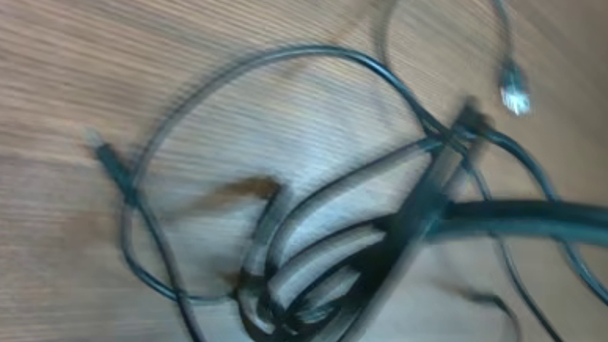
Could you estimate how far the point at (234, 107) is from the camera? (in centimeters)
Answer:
About 22.4 centimeters from the camera.
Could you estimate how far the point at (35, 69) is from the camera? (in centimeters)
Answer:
About 17.9 centimeters from the camera.
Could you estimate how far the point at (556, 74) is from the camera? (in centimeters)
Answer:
About 39.2 centimeters from the camera.
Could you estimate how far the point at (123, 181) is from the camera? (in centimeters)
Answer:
About 20.0 centimeters from the camera.
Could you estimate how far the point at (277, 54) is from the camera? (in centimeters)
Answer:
About 23.3 centimeters from the camera.
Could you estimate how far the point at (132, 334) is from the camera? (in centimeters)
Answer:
About 21.1 centimeters from the camera.
